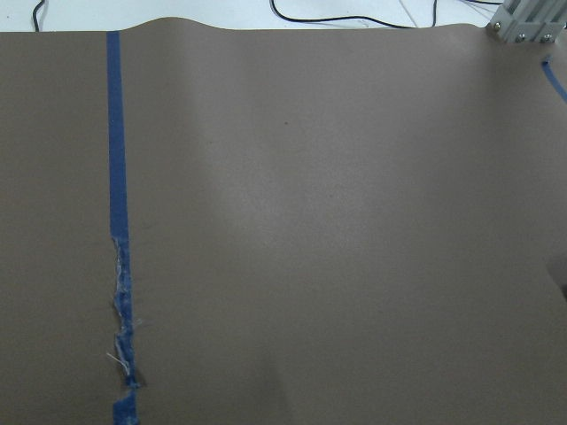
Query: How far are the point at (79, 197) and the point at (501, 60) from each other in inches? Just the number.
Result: 15.5
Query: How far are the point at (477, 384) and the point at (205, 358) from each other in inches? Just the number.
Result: 5.8
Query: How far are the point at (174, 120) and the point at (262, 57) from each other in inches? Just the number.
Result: 4.1
